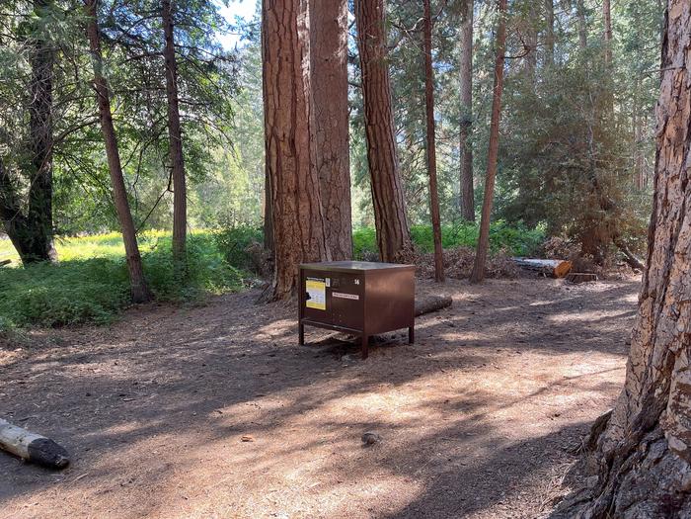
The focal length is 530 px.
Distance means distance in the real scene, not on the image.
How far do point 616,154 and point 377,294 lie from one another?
30.2 ft

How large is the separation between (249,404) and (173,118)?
8.65 meters

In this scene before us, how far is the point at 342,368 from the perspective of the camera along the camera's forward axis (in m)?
5.64

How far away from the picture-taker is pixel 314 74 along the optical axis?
34.9 ft

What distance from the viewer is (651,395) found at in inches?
87.1

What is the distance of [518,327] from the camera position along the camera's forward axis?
729 centimetres

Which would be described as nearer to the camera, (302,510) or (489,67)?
(302,510)

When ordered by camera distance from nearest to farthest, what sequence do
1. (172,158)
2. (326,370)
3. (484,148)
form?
1. (326,370)
2. (172,158)
3. (484,148)

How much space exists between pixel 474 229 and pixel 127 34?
1042 cm

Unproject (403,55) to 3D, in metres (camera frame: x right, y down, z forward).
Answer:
(1.09, -3.84, 9.98)

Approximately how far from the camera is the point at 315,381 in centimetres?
525

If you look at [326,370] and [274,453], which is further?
[326,370]

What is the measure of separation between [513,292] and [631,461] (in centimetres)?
797

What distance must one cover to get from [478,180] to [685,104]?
93.6ft

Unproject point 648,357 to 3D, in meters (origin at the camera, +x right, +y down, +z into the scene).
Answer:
(1.35, 0.44, 2.37)

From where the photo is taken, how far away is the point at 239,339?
7.33 meters

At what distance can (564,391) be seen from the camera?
4398 millimetres

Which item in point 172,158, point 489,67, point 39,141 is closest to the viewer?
point 39,141

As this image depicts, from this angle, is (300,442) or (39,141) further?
(39,141)

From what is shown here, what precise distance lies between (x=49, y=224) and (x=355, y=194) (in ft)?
140

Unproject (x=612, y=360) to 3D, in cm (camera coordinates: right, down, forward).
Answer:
(275, 104, 545)

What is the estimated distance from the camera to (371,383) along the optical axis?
16.6 ft

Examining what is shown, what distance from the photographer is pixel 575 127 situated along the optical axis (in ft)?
41.6
